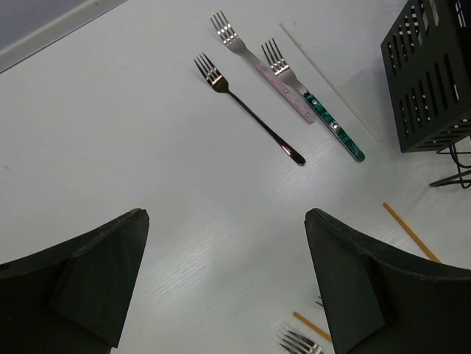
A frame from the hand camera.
Query: How far apart are the jaw tips and the slotted cutlery holder at <425, 48> in cm?
Result: 28.2
Query: Checking: how far is the chopstick at <388, 208> from my camera right now in cm?
Result: 37.2
Query: Must the end effector translate rightward to align with the chopstick at <388, 208>?
Result: Yes
